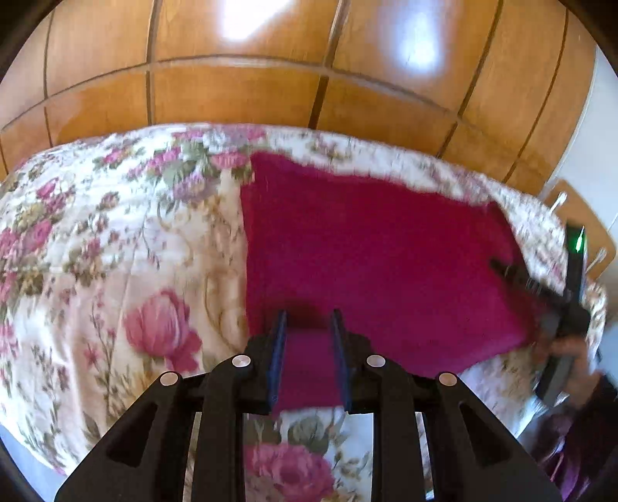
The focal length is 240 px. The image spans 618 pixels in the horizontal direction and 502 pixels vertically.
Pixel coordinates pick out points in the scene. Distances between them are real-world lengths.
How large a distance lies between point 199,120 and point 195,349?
0.509m

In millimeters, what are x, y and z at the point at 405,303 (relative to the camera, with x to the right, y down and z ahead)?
(76, 36, 173)

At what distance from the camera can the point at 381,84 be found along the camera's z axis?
425 millimetres

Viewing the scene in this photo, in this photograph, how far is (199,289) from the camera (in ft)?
0.573

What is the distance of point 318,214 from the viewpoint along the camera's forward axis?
0.207m

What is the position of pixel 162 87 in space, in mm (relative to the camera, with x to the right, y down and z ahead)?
(-321, -374, 351)

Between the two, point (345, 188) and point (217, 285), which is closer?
point (217, 285)

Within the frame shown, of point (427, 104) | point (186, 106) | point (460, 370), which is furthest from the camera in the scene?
point (427, 104)

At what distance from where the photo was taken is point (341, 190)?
0.775 ft

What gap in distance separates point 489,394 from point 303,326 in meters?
0.197

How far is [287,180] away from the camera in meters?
0.226

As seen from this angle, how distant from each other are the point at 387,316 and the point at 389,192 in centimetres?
15.1

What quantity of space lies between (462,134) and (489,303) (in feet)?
1.968

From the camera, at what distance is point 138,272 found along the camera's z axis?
16.9 centimetres

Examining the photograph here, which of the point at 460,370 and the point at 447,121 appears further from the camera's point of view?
the point at 447,121

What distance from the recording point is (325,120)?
493 millimetres

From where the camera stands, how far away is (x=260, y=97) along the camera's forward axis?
0.429 meters
